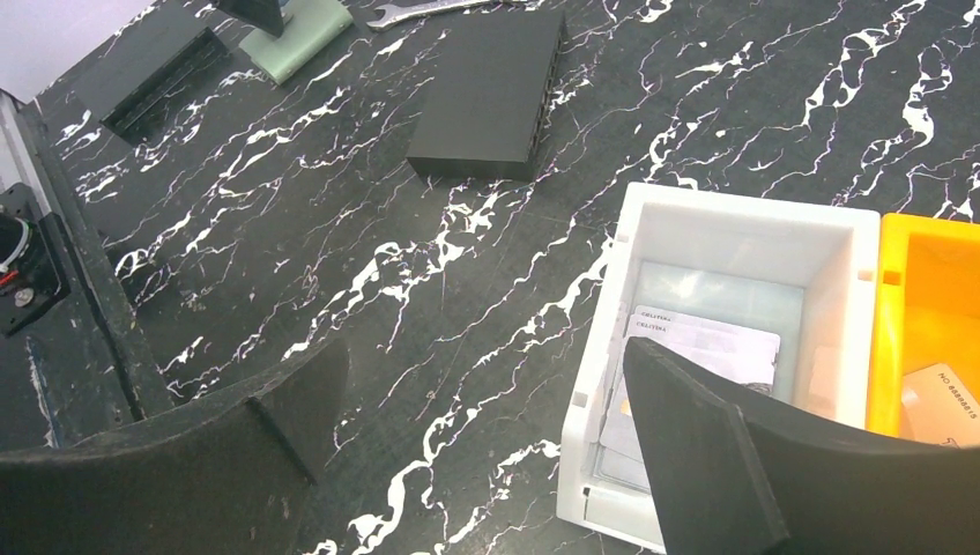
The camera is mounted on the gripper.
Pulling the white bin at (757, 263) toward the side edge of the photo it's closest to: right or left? Right
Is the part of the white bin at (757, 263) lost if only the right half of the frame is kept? No
